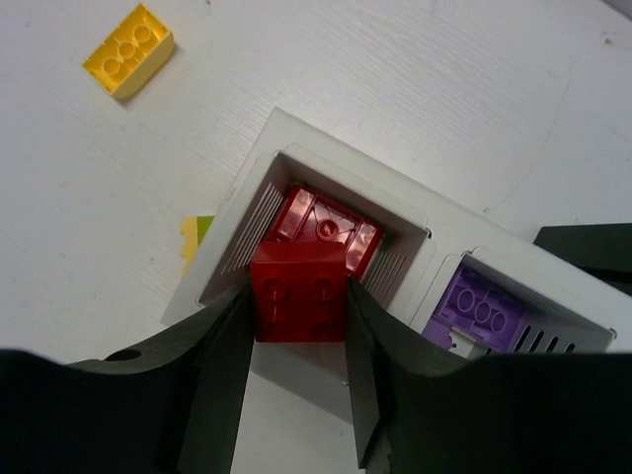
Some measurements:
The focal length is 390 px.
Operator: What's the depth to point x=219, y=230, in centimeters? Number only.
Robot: 16.7
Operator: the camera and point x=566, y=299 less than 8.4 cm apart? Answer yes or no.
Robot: no
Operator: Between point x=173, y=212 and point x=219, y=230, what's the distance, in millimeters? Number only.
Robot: 149
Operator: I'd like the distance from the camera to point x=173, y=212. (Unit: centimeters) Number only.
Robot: 29.8
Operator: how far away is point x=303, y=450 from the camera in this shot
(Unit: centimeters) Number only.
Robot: 30.0
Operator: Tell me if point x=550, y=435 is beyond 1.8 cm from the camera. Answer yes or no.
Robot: yes
